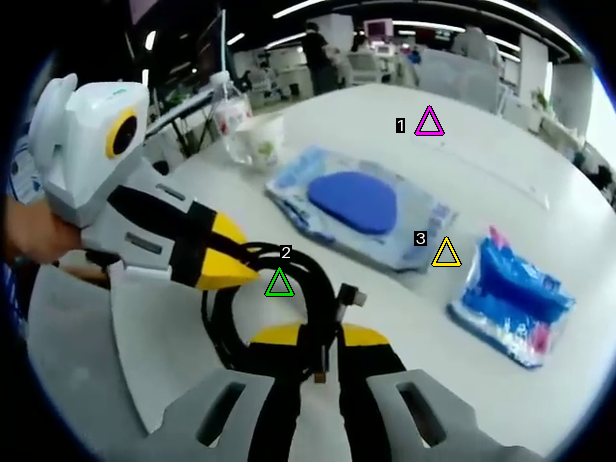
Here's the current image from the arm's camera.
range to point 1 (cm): 38.3
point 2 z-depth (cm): 17.7
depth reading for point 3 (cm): 16.8
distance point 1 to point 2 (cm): 48.5
